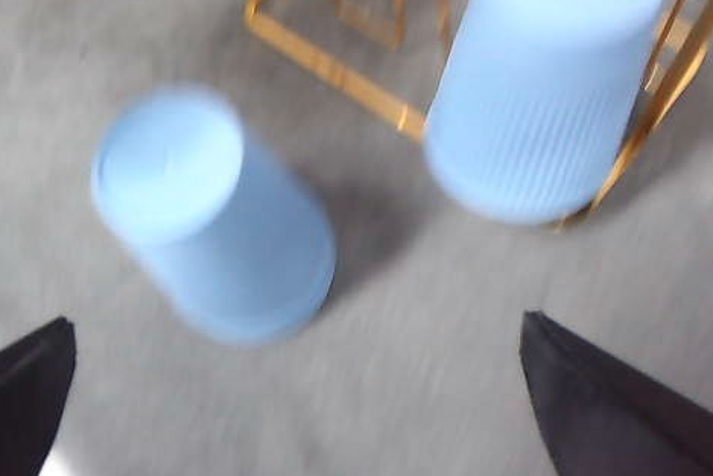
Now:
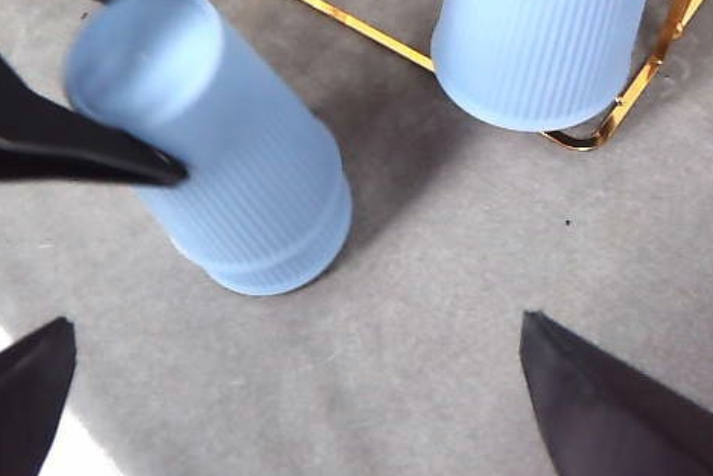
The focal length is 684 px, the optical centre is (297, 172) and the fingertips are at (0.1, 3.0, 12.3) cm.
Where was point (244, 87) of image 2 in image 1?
[258, 185]
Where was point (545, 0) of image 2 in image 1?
[535, 109]
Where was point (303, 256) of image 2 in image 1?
[287, 314]
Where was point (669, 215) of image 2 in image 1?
[642, 293]
